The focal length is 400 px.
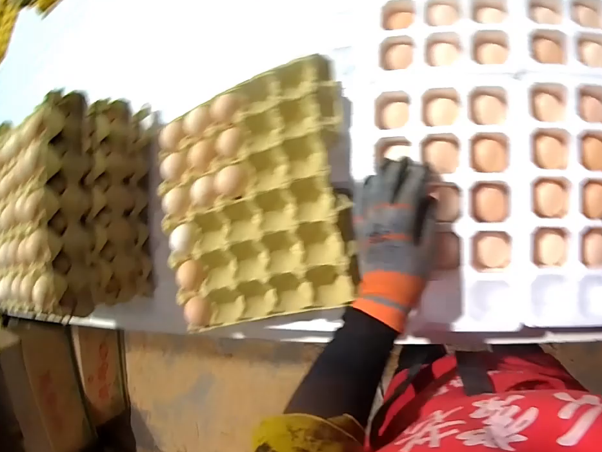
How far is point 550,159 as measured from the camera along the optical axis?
1.284 ft

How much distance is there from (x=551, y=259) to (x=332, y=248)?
26.0 cm

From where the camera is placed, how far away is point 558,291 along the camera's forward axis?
39.6cm

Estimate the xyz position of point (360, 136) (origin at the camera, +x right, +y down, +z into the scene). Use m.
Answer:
(0.066, -0.105, 0.465)

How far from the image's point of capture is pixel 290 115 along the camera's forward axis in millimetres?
472

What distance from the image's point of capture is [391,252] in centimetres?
37.2

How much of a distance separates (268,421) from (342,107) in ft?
1.145

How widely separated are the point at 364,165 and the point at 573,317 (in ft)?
1.008

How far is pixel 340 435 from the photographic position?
1.020 ft

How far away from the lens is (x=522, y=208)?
387mm

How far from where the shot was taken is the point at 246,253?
0.513 m

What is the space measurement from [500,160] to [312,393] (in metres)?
0.333

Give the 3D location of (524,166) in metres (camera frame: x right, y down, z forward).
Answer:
(0.239, -0.072, 0.384)

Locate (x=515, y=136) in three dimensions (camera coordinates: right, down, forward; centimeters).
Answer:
(23.0, -10.7, 38.9)

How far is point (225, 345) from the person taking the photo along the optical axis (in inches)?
67.12

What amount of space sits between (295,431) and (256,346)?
1.452 metres

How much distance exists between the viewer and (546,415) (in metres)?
0.211
